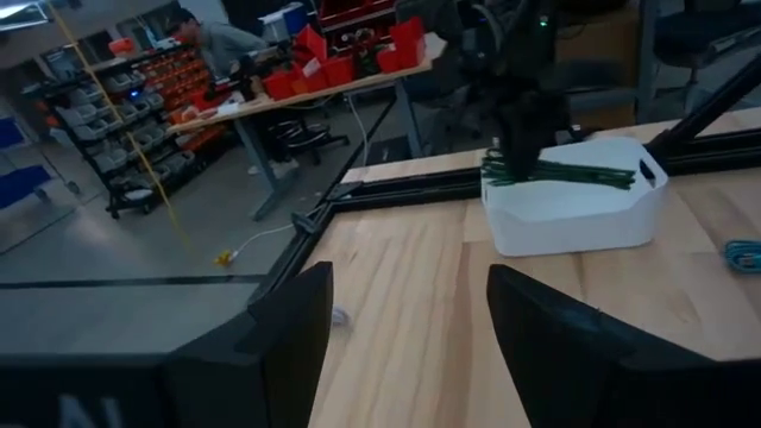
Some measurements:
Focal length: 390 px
Query: Should the TCP slide left or right to align with the tray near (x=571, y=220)? Answer in a sentence.
Result: Compared with the jaws, the tray is off to the right.
Query: How far forward along the tool axis does the tray sit relative to the gripper's fingertips? Answer in a sentence.
Result: The remaining forward travel before the fingers are even with the tray is 317 millimetres.
